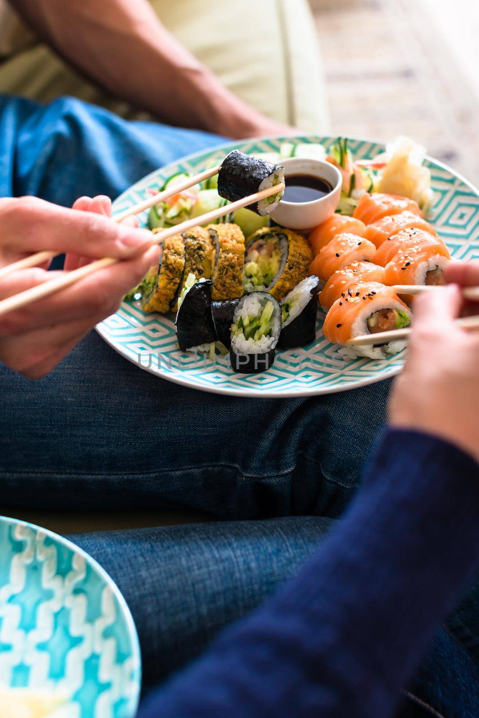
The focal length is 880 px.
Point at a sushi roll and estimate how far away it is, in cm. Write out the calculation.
Position in the image: (366, 319)
Edge pixels: (324, 335), (406, 304)
Apparent size = sqrt((406 - 324)^2 + (335 - 304)^2) = 88 px
True size ≈ 5.4 cm
Distance from the camera = focal length * true size / apparent size = 880 * 5.4 / 88 = 54.0 cm
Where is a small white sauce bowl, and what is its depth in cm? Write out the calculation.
Position in the image: (314, 207)
Edge pixels: (293, 228), (325, 161)
Apparent size = sqrt((325 - 293)^2 + (228 - 161)^2) = 74 px
True size ≈ 5.0 cm
Distance from the camera = focal length * true size / apparent size = 880 * 5.0 / 74 = 59.5 cm
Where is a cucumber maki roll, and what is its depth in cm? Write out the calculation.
Position in the image: (254, 332)
Edge pixels: (247, 373), (262, 291)
Apparent size = sqrt((262 - 247)^2 + (373 - 291)^2) = 83 px
True size ≈ 5.3 cm
Distance from the camera = focal length * true size / apparent size = 880 * 5.3 / 83 = 56.2 cm
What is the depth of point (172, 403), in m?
0.553
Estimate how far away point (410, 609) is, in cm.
35.6
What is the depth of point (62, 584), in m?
0.446
